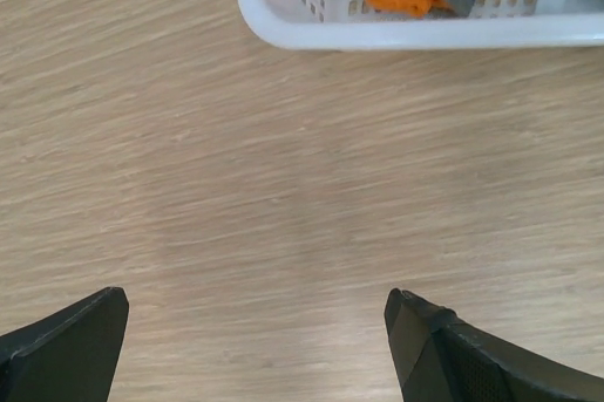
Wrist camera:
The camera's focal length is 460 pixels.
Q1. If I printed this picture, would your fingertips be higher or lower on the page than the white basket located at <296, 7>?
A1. The fingertips are lower in the picture.

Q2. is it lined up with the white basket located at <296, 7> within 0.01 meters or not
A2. no

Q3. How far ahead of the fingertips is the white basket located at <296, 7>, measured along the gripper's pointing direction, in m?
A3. Still 0.210 meters.

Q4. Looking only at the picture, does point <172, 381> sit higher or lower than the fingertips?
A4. Point <172, 381> is lower in the picture.

